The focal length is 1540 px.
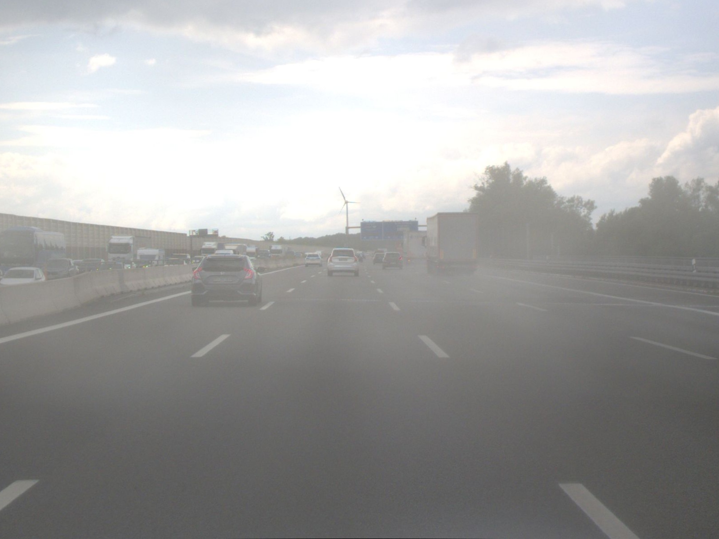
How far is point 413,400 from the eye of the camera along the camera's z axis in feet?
53.4

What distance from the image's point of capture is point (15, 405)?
15507mm

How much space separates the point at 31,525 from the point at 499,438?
16.8 ft

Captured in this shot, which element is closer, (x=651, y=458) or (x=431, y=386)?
(x=651, y=458)

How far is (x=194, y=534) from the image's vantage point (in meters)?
8.54

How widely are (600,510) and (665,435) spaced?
388 centimetres

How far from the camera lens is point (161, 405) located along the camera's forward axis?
50.9 ft

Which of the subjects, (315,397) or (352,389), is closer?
(315,397)

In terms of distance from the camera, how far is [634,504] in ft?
31.4

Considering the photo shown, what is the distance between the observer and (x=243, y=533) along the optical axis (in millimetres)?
8480

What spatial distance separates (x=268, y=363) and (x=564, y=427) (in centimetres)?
805

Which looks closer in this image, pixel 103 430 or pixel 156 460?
pixel 156 460

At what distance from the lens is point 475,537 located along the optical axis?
8.30 metres

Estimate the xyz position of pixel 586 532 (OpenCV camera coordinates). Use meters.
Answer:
(1.26, 1.45, 8.58)

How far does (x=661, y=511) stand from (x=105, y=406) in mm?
7630

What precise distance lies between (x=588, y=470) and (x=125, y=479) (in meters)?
3.25

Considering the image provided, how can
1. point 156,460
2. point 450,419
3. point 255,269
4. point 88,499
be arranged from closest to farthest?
point 88,499, point 156,460, point 450,419, point 255,269

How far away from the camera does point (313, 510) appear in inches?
365

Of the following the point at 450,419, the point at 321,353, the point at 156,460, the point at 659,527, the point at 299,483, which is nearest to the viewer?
the point at 659,527

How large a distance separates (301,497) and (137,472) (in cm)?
153

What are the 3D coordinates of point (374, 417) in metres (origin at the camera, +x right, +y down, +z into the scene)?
(0.14, 1.39, 14.47)

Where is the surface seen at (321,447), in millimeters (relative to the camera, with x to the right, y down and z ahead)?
(-307, 1408, 12242)

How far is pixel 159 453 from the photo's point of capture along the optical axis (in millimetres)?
11800
